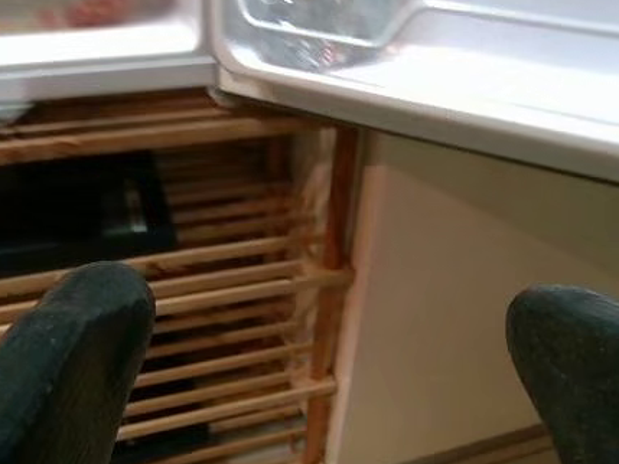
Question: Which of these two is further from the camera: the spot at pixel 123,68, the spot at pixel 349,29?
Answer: The spot at pixel 123,68 is the farther one.

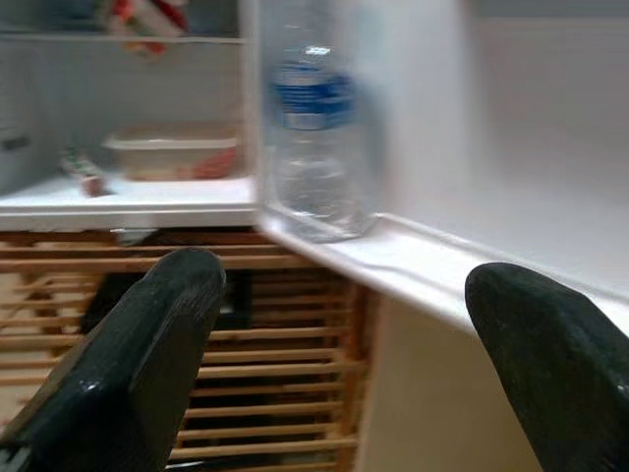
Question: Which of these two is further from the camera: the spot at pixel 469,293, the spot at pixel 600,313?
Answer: The spot at pixel 469,293 is the farther one.

